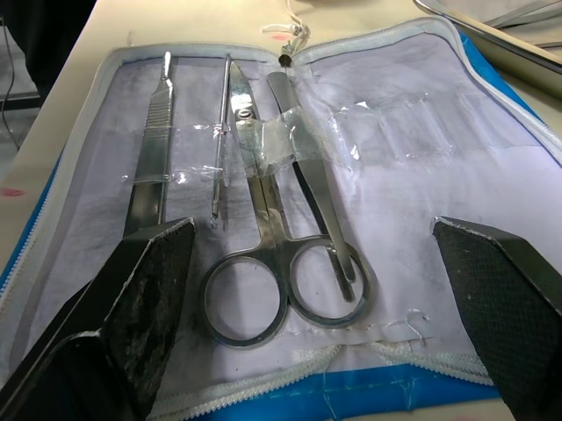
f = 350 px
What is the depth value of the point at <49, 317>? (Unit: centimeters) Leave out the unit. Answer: 8.2
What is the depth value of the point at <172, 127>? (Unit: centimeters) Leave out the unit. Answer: 12.9
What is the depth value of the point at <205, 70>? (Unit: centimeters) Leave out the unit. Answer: 15.3
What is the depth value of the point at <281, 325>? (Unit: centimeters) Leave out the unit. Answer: 8.7
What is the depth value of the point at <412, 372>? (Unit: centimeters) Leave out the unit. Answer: 8.0
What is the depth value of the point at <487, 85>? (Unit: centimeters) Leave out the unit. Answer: 13.9
